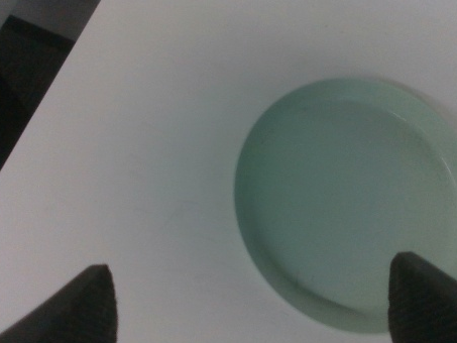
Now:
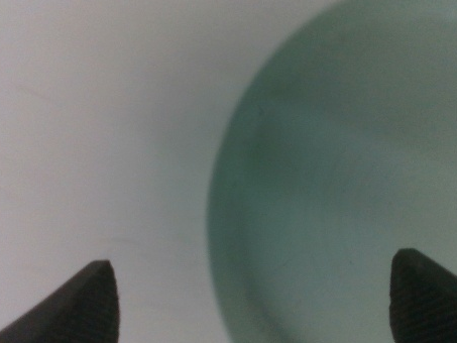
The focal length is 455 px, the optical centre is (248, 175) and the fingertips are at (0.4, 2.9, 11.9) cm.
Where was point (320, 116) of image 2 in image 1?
[297, 144]
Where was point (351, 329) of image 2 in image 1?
[314, 261]
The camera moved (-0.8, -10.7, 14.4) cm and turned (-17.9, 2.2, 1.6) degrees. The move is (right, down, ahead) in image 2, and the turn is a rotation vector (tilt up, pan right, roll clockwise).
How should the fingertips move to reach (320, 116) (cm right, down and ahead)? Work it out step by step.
Same point in image 1: (297, 144)
Lens distortion: small
With the camera's turn undone = (297, 144) rotated by (17.9, -2.2, -1.6) degrees = (279, -8)
Disparity in y = -8 - 116 = -124 px
Pixels from centre = -8 - 175 = -183 px
Depth = (focal length * move down - pixels from centre * move ahead) / disparity = (455 * (-10.7) - (-183) * 14.4) / (-124) = (-4868.5 - (-2635.2)) / (-124) = -2233.3 / (-124) = 18.0 cm
Right of the camera = (x - centre x) * depth / focal length = (320 - 248) * 18.0 / 455 = 2.8 cm
Down from the camera = (y - centre y) * depth / focal length = (116 - 175) * 18.0 / 455 = -2.3 cm
From the fingertips = (right, down, depth) - fingertips = (2.8, -2.3, 18.0) - (0.4, 2.9, 11.9) = (2.4, -5.2, 6.1) cm
Is that point where the fingertips would close? no
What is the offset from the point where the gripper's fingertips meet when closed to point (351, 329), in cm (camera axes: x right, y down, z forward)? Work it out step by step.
Same point in image 1: (314, 261)
Lens distortion: small
With the camera's turn undone = (314, 261) rotated by (17.9, -2.2, -1.6) degrees = (296, 116)
Disparity in y = 116 - 329 = -213 px
Pixels from centre = 116 - 175 = -59 px
Depth = (focal length * move down - pixels from centre * move ahead) / disparity = (455 * (-10.7) - (-59) * 14.4) / (-213) = (-4868.5 - (-849.6)) / (-213) = -4018.9 / (-213) = 18.9 cm
Right of the camera = (x - centre x) * depth / focal length = (351 - 248) * 18.9 / 455 = 4.3 cm
Down from the camera = (y - centre y) * depth / focal length = (329 - 175) * 18.9 / 455 = 6.4 cm
From the fingertips = (right, down, depth) - fingertips = (4.3, 6.4, 18.9) - (0.4, 2.9, 11.9) = (3.9, 3.5, 7.0) cm
Is that point where the fingertips would close? no
